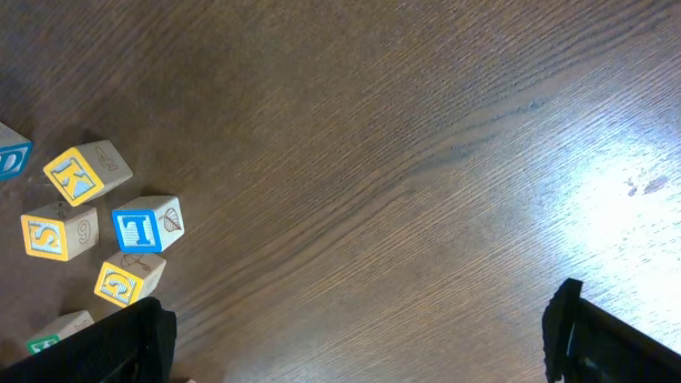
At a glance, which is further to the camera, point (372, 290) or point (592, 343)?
point (372, 290)

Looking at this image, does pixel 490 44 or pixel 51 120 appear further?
pixel 51 120

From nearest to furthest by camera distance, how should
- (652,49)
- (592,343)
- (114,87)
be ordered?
(592,343)
(652,49)
(114,87)

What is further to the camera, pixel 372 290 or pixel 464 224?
pixel 372 290

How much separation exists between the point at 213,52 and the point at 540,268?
0.27m

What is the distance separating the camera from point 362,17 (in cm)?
21.5

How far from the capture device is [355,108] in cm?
23.1

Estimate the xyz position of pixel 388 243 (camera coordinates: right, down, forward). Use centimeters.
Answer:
(3.4, 3.7, 25.7)

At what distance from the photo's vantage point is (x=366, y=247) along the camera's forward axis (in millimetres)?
259

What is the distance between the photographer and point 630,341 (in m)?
0.07

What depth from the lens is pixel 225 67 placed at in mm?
230

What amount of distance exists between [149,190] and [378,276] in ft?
0.58

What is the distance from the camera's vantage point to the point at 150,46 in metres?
0.23

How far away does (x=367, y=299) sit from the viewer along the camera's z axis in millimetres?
271

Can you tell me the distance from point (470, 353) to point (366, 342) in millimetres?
81

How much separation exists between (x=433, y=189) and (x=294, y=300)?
13.4 centimetres

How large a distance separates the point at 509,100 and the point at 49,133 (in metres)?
0.31

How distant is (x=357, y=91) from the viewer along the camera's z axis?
22.8 cm

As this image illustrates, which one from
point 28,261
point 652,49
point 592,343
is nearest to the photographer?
point 592,343

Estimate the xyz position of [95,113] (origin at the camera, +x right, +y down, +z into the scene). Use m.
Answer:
(-0.169, -0.054, 0.246)

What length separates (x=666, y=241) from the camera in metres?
0.24

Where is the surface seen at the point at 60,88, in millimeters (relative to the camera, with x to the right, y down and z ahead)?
(-191, -70, 243)

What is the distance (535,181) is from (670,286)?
0.417 ft
